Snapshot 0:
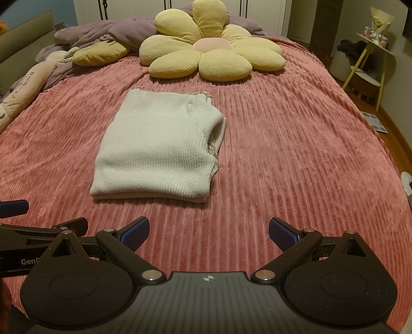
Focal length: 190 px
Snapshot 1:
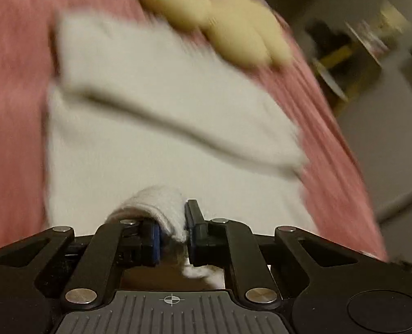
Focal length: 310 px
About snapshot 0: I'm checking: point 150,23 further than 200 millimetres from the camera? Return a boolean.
true
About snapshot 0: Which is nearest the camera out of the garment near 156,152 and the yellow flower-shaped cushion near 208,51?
the garment
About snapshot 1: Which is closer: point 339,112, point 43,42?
point 43,42
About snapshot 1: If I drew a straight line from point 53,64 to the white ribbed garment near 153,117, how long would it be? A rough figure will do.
~135 millimetres
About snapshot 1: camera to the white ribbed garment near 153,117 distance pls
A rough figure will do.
~343 millimetres
